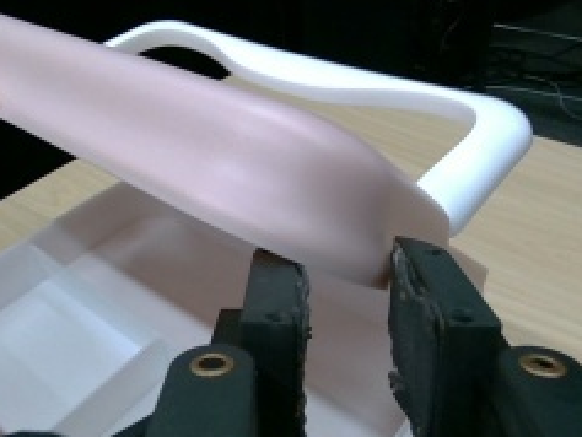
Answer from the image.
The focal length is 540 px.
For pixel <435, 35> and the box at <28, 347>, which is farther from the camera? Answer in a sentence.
Pixel <435, 35> is the more distant one.
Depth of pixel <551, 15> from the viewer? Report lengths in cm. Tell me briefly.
Somewhere near 209.7 centimetres.
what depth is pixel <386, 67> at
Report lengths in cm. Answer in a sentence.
Pixel <386, 67> sits about 172.8 centimetres away.
